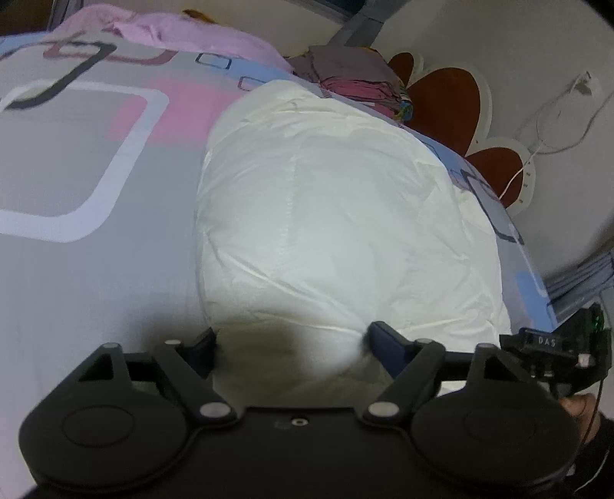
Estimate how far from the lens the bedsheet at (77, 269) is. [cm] Approximately 15.0 cm.
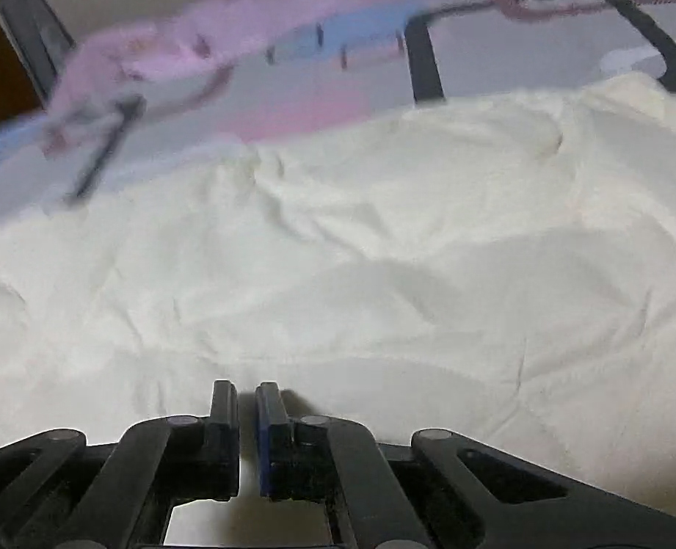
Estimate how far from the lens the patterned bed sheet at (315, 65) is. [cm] Approximately 55.2 cm.
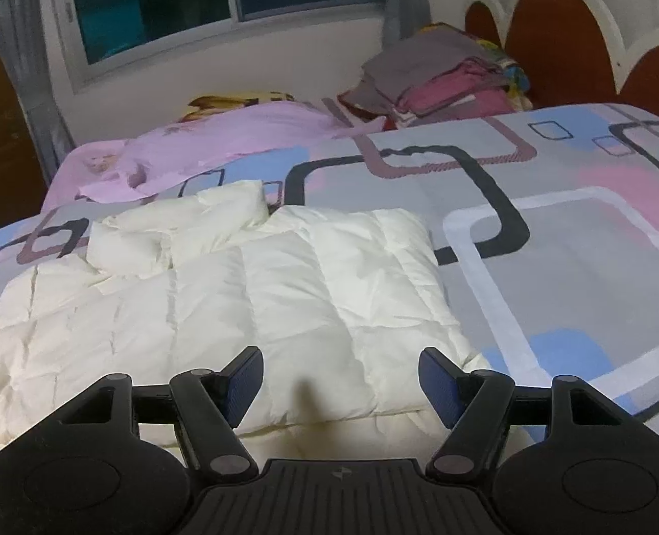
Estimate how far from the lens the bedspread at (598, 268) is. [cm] Approximately 29.0 cm.
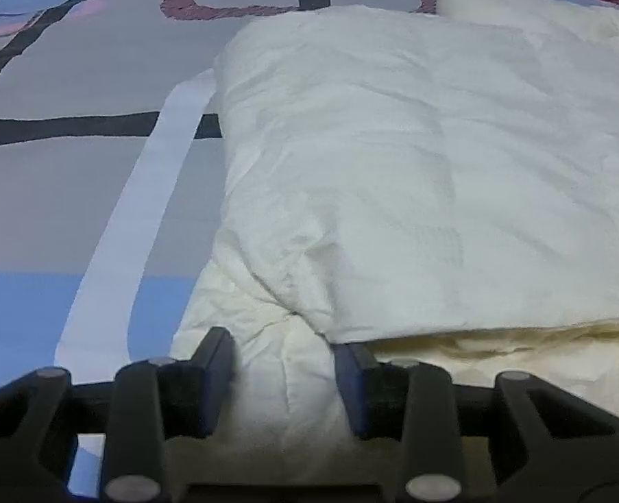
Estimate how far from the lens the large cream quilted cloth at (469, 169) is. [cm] Approximately 17.6 cm.
